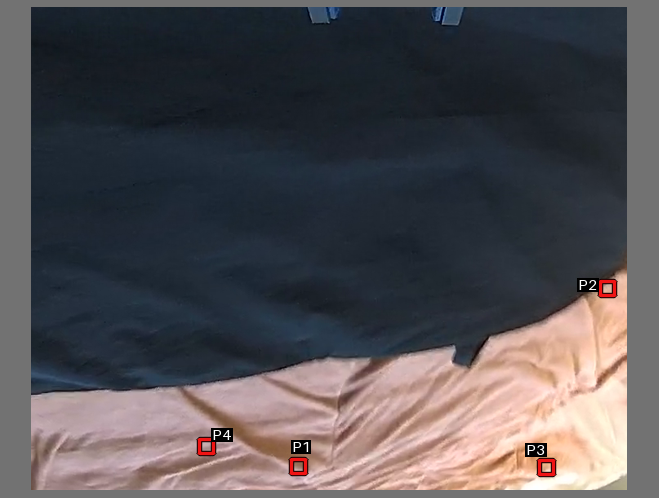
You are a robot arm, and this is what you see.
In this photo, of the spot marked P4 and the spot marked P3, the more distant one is the spot marked P3.
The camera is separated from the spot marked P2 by 47 centimetres.
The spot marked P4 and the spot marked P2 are 40 centimetres apart.
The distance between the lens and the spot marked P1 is 49 centimetres.
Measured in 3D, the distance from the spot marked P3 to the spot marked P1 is 62 centimetres.
